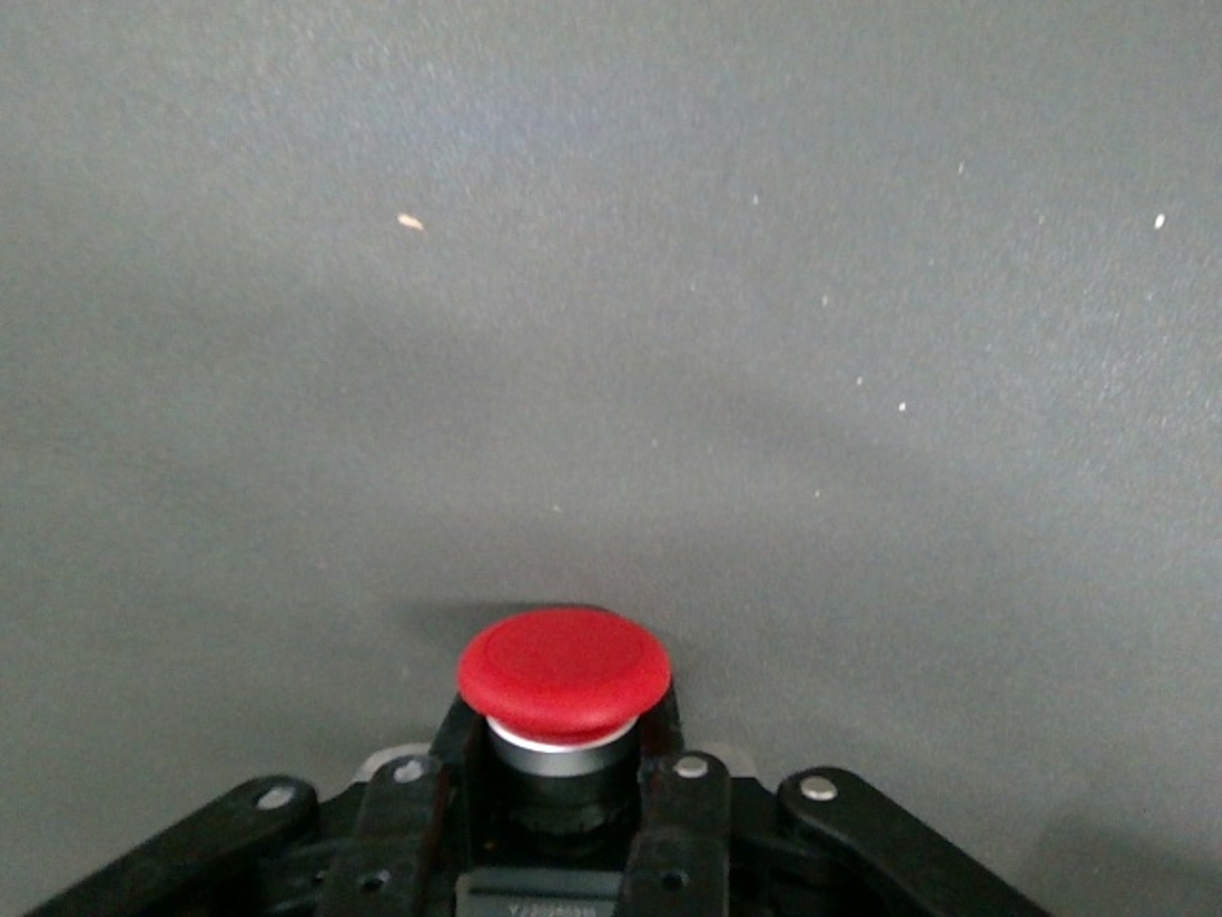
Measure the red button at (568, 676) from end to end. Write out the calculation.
Physical size ~ 3.8 cm
Edges: (459, 676), (669, 676)
Size in pixels = 669 - 459 = 210 px
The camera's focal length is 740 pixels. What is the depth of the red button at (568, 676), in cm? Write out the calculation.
Distance = focal length * physical size / size in pixels = 740 * 3.8 / 210 = 13.4 cm
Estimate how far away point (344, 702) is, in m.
0.16
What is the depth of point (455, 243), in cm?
14.6
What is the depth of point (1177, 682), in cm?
15.6
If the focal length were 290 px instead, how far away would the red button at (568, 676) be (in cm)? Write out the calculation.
Distance = focal length * physical size / size in pixels = 290 * 3.8 / 210 = 5.2 cm
